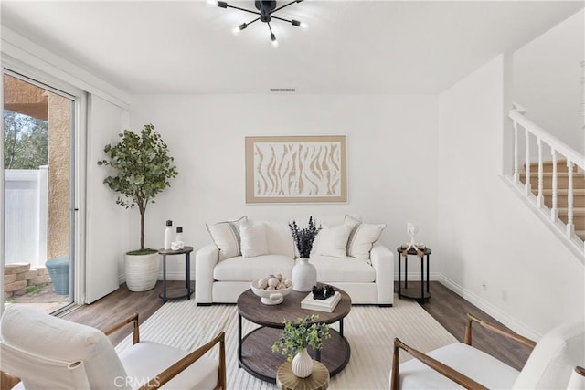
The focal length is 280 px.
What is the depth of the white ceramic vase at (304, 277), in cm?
236.5
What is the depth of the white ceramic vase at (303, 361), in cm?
145.7
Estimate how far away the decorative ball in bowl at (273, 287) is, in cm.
216.0
